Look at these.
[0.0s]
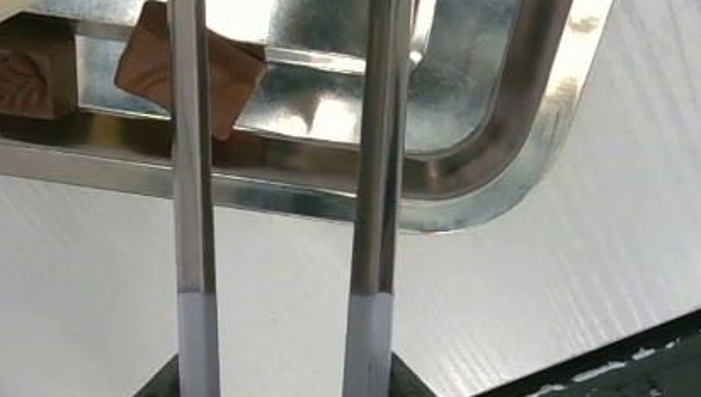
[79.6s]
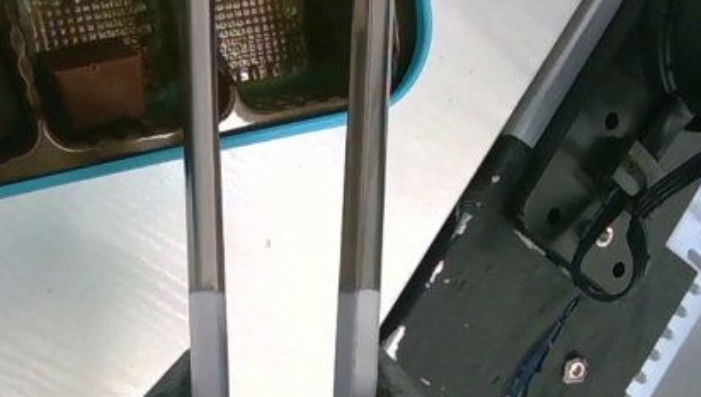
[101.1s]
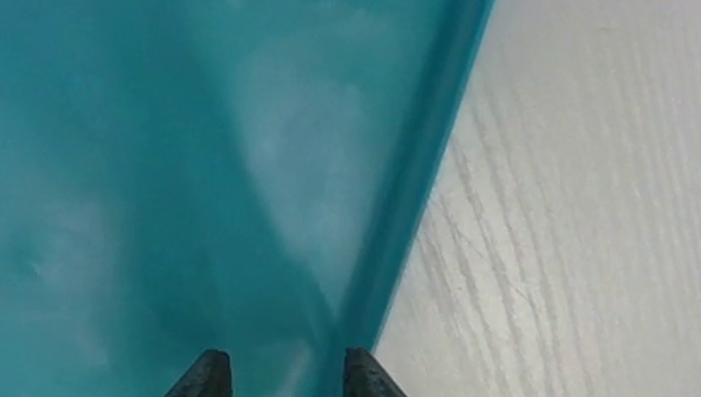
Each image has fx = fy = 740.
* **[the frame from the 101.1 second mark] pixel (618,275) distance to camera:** 16.6 cm
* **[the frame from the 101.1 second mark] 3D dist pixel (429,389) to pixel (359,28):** 8.0 cm
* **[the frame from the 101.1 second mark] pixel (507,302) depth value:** 16.3 cm
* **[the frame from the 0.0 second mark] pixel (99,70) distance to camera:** 20.3 cm
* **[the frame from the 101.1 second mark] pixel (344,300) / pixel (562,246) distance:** 4.9 cm
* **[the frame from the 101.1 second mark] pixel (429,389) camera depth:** 16.5 cm
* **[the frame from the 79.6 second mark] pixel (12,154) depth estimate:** 15.3 cm
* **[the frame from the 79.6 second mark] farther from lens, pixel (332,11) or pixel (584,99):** pixel (584,99)
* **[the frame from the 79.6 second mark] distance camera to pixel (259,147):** 22.7 cm
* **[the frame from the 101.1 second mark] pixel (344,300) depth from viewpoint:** 15.6 cm
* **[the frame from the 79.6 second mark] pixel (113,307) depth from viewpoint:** 21.3 cm
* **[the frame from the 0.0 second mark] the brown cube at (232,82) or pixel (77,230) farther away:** pixel (77,230)
